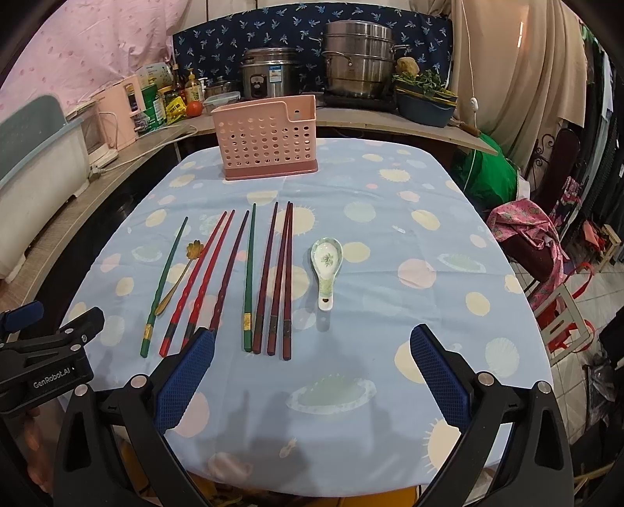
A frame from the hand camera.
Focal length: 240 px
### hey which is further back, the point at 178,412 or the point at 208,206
The point at 208,206.

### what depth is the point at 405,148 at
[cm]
55.5 centimetres.

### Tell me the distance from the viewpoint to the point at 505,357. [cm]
18.3 centimetres.

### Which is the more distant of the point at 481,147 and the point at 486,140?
The point at 486,140.

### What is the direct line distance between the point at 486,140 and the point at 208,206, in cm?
110.5 centimetres.

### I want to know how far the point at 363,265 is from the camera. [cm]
27.8 centimetres.

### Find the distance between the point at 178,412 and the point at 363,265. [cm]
24.3 centimetres.

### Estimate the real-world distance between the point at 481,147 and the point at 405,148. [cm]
34.4 centimetres.

